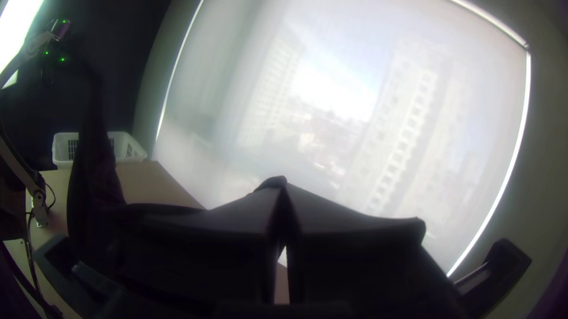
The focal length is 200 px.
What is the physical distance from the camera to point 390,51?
2.112 feet

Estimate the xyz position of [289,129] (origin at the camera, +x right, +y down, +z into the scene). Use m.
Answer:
(0.021, -0.024, 0.834)

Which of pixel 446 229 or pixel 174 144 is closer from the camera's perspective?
pixel 446 229

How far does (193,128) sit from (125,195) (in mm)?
586

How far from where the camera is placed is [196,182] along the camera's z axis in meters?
1.094

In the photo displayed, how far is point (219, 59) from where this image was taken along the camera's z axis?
0.996 meters

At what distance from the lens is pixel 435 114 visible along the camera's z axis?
0.581 metres

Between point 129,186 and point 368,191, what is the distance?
960 millimetres

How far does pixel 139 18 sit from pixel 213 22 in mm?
861

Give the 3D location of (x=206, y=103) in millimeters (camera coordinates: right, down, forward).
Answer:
(-422, -176, 1039)

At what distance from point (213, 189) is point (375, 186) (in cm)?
81.3

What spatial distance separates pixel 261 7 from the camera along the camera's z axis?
34.66 inches

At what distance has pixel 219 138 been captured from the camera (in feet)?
3.289

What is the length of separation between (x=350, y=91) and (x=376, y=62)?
0.153 metres

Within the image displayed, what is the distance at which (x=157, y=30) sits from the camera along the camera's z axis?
54.04 inches

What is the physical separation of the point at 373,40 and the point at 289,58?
0.359m

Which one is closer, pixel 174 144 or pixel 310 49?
pixel 310 49

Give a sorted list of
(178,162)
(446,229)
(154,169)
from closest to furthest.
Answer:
(446,229) < (154,169) < (178,162)

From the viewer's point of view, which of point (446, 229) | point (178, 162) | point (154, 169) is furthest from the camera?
point (178, 162)

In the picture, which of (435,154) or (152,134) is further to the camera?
(152,134)

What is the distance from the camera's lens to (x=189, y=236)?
36mm

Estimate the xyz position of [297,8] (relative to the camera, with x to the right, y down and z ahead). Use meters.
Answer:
(0.058, -0.581, 0.798)

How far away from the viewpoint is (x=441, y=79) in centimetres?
56.3
